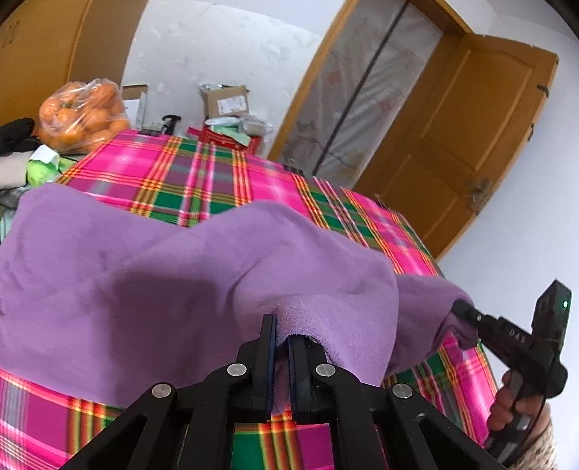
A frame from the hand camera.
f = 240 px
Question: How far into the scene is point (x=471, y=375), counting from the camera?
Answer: 26.7 centimeters

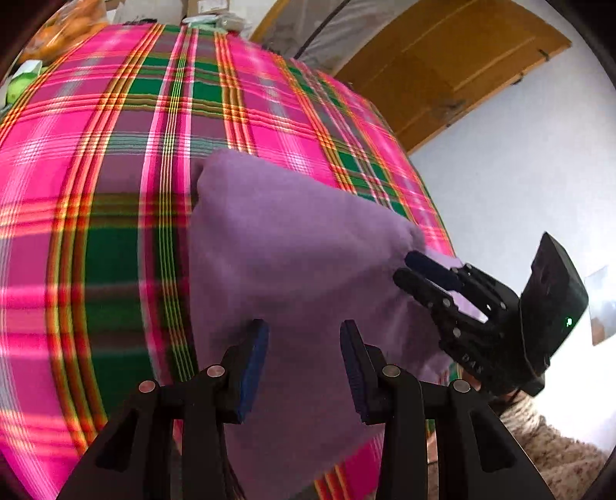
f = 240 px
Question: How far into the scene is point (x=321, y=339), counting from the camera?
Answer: 13.9 centimeters

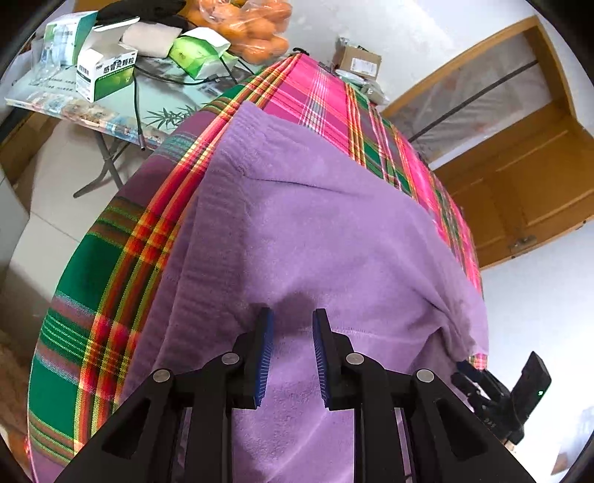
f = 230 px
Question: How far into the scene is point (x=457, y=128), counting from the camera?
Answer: 125.8 centimeters

